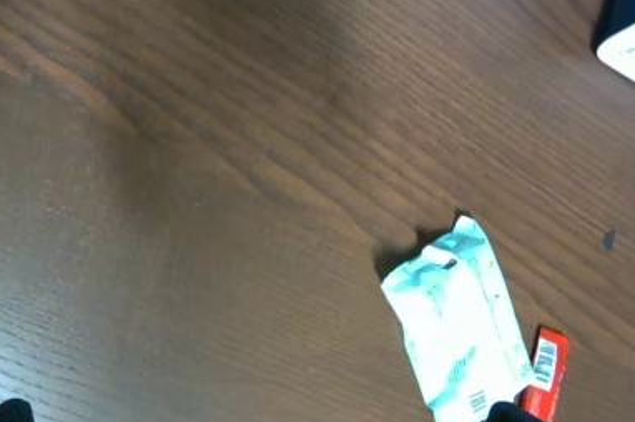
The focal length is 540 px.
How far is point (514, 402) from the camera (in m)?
0.364
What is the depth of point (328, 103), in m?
0.325
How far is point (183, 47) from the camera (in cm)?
29.8
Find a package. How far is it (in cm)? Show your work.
Position in the image: (446, 289)
Opposite edges: (408, 353), (514, 314)
Span in pixels = sqrt((514 - 408)**2 + (353 - 314)**2) = 113 px
Physical span ~ 7.3 cm
Distance from the camera = focal length * physical span / span in pixels = 540 * 7.3 / 113 = 34.9 cm
